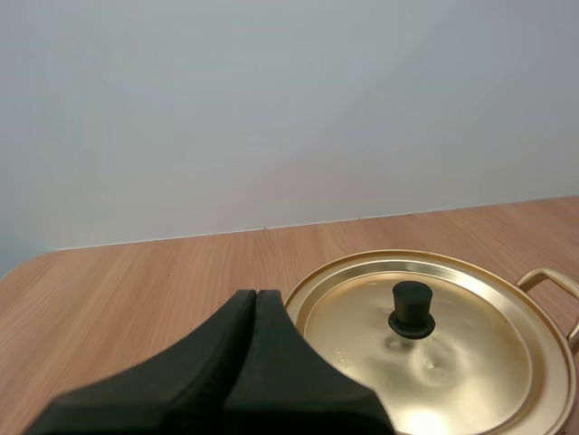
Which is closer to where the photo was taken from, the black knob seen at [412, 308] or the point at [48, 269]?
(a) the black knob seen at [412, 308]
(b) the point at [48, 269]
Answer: a
